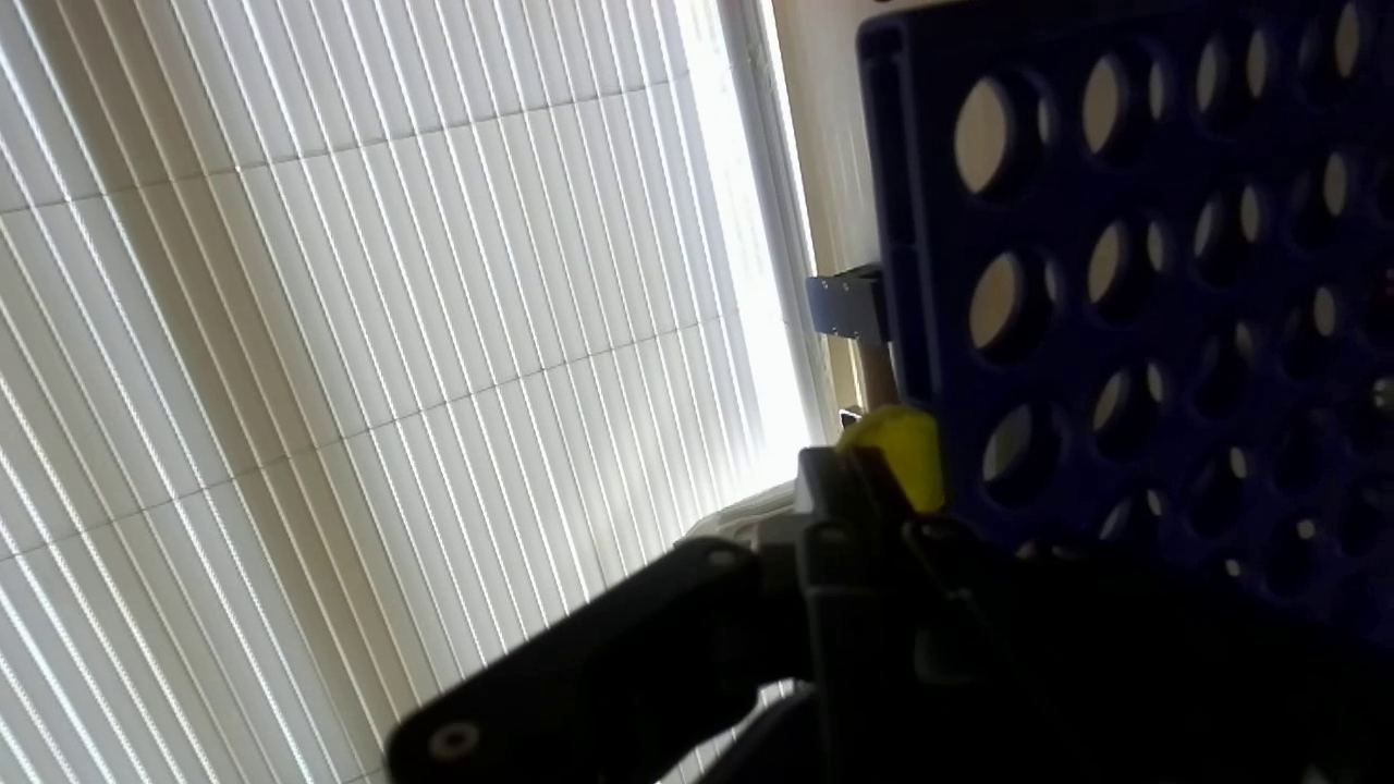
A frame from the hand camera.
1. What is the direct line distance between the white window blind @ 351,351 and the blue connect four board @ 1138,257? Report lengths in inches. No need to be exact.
23in
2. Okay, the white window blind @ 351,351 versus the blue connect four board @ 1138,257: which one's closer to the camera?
the blue connect four board
